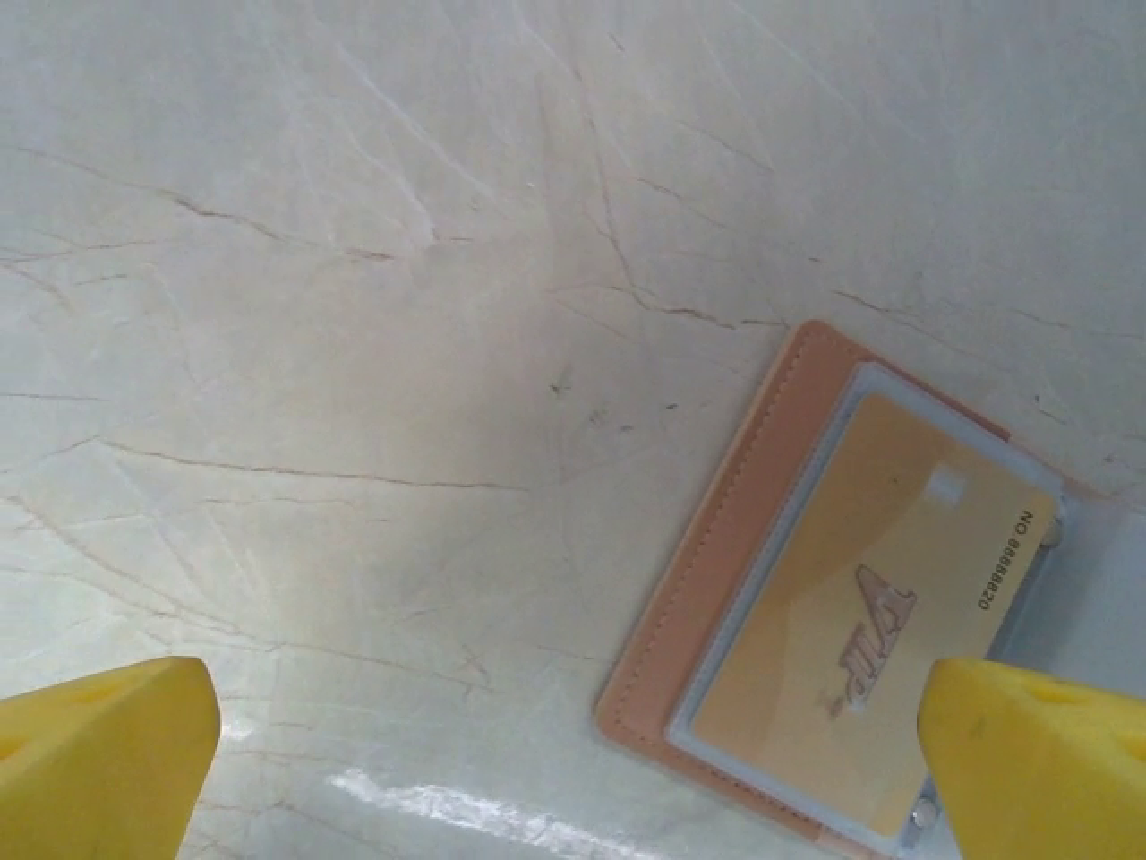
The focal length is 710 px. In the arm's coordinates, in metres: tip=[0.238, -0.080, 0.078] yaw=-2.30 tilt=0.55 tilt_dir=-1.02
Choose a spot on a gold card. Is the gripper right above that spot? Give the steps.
Gold card: pixel (905, 559)
Going straight down, the gripper lands at: (518, 612)
Offset right in the image ≈ 0.088 m
Offset up in the image ≈ 0.010 m
Image right, in the arm's axes = (cos(yaw), sin(yaw)) = (cos(-2.30), sin(-2.30)) = (-0.666, -0.746)
Image up, in the arm's axes = (-sin(yaw), cos(yaw)) = (0.746, -0.666)
Move = offset right × image right + offset up × image up = 0.088 × (-0.666, -0.746) + 0.010 × (0.746, -0.666) = (-0.051, -0.072) m
Goal = tip + move = (0.238, -0.080) + (-0.051, -0.072) = (0.187, -0.152) m
Length of the move = √((-0.051)² + (-0.072)²) = 0.088 m
Lined up (within 0.02 m)? 0.088 ≥ 0.02, so no
